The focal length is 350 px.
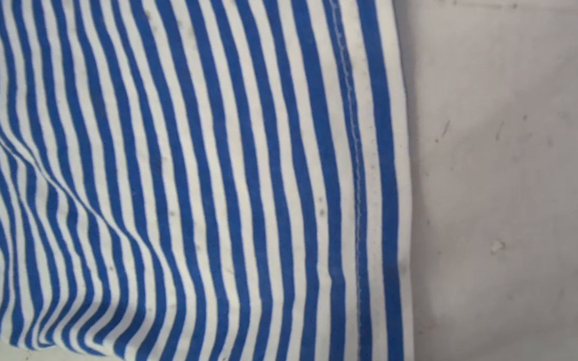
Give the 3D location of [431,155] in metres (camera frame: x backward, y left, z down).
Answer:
(-0.093, -0.040, -0.007)

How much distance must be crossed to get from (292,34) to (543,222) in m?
0.085

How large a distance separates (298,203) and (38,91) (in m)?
0.110

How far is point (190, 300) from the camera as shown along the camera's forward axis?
137 millimetres

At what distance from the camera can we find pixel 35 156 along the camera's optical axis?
0.533ft

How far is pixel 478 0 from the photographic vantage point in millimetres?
84

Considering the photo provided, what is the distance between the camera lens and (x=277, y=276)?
0.389 feet

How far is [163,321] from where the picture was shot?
14.1 centimetres

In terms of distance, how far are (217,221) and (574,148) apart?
10.9 cm

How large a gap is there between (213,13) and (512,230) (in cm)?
10.7

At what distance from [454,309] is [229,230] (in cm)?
7.7

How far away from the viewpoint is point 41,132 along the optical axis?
159 millimetres

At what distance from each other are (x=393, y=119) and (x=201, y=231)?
7.5cm

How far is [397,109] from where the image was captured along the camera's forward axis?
95 millimetres

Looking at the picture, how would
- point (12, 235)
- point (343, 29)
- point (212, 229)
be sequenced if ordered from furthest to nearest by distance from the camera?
point (12, 235)
point (212, 229)
point (343, 29)

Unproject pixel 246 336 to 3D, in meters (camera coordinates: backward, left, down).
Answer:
(-0.124, 0.013, 0.050)

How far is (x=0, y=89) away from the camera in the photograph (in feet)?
0.546

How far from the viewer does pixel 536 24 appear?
78mm

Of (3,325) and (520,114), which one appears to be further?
(3,325)

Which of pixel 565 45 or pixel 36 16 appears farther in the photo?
pixel 36 16

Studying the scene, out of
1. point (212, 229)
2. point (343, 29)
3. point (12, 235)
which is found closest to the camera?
point (343, 29)

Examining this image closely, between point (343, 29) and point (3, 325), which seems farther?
point (3, 325)

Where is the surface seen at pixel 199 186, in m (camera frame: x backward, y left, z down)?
(-0.130, 0.029, 0.002)
